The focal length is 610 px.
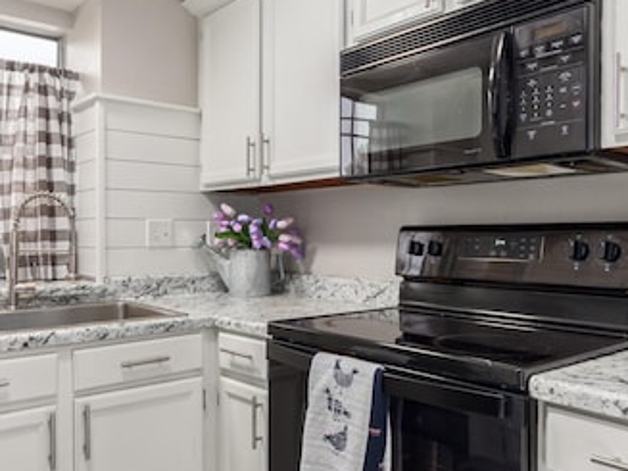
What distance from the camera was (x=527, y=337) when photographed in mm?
1618

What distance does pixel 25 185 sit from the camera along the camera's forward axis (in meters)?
2.48

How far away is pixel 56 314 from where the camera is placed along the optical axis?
229 centimetres

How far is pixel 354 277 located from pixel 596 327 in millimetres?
998

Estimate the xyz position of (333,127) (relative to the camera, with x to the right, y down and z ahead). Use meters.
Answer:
(0.06, -0.37, 2.08)

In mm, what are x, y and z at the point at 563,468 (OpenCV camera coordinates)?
(463, 434, 1170)

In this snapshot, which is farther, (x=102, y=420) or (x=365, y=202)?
(x=365, y=202)

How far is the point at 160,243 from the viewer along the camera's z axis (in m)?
2.61

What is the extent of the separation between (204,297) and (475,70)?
1521mm

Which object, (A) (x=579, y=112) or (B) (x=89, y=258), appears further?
(B) (x=89, y=258)

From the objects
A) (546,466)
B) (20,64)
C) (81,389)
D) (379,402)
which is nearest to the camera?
(546,466)

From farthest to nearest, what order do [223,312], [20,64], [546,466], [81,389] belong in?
[20,64] > [223,312] > [81,389] > [546,466]

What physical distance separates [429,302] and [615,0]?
3.34 feet

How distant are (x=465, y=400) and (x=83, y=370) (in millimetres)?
1109

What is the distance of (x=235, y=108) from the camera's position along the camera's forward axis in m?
2.50

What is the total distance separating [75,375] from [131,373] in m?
0.18

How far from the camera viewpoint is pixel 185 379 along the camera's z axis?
2.00m

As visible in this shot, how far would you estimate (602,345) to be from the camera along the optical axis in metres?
1.50

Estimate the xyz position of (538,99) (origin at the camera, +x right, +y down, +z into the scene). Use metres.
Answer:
(0.53, -0.32, 1.47)

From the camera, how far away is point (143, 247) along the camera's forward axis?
2555 millimetres

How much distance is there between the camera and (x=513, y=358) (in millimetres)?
1312

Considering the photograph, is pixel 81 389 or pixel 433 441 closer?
pixel 433 441

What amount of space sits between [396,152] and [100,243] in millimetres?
1289
